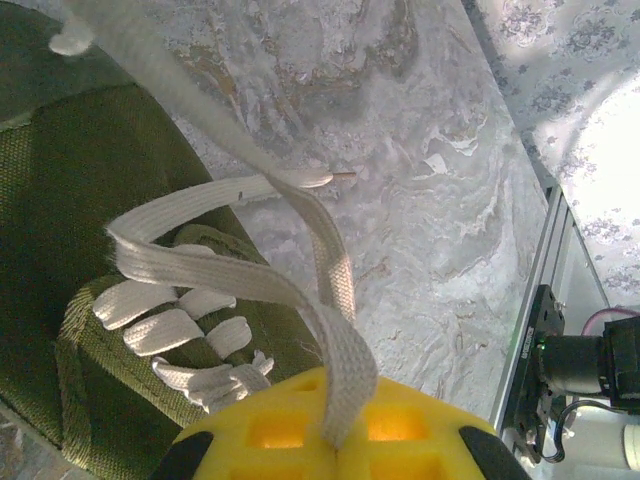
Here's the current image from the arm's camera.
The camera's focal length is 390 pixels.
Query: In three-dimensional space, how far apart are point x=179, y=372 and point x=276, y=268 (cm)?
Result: 11.3 cm
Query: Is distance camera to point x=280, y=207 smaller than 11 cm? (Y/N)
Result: N
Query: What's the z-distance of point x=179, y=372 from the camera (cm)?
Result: 10.9 cm
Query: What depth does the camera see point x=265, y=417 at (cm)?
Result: 7.1 cm
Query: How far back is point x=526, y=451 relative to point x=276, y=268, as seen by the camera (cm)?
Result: 16.0 cm
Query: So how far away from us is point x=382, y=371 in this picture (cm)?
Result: 26.5 cm
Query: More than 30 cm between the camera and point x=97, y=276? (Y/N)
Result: N
